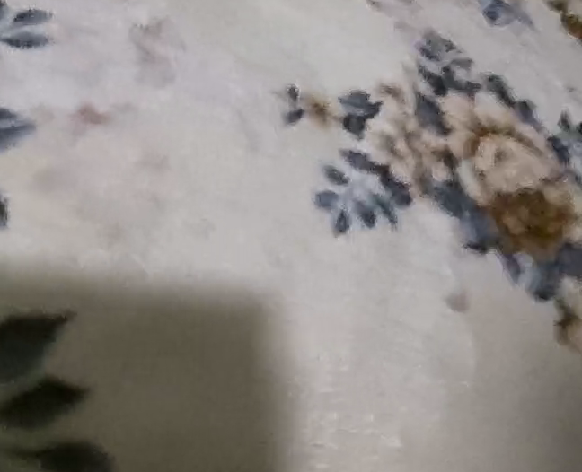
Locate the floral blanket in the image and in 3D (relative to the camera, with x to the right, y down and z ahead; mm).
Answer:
(195, 36), at (-34, -72, 186)

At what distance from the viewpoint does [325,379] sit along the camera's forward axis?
0.139 m

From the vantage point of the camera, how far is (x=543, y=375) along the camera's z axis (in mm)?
187

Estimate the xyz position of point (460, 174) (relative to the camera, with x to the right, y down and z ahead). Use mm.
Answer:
(71, -28, 227)

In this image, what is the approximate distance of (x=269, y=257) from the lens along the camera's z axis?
15.2cm

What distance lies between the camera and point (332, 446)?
0.425 feet

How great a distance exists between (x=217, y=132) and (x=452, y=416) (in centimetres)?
11.2

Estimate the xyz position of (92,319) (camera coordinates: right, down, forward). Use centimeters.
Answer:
(-4.5, 1.7, 11.8)

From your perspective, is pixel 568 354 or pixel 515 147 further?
pixel 515 147

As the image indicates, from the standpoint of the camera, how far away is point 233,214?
153 mm

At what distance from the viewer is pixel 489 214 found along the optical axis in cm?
22.3

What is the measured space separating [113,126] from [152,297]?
0.175 ft

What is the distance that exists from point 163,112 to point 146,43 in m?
0.032

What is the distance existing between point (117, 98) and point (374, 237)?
0.091 m

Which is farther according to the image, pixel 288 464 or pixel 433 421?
pixel 433 421

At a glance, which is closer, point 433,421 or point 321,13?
point 433,421

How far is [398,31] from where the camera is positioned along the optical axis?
0.265m

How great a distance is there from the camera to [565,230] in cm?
25.6
